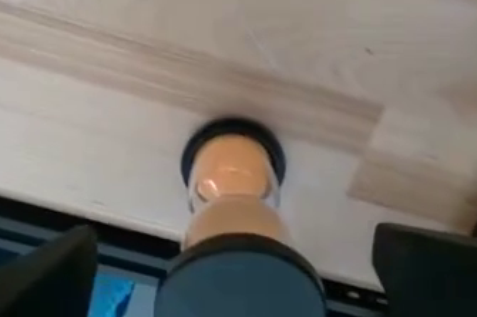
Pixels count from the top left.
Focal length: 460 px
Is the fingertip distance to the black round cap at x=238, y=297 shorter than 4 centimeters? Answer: Yes.
